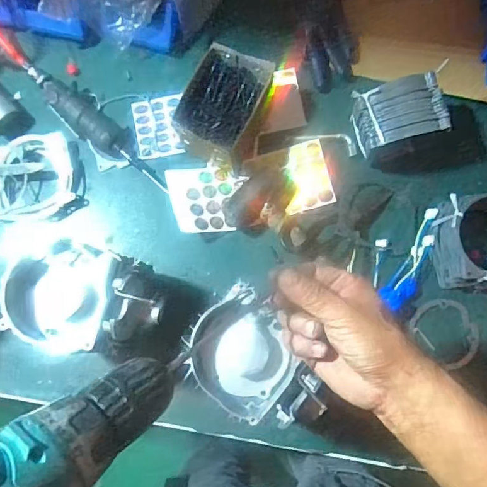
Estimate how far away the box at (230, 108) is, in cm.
65.5
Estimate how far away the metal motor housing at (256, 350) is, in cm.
46.3
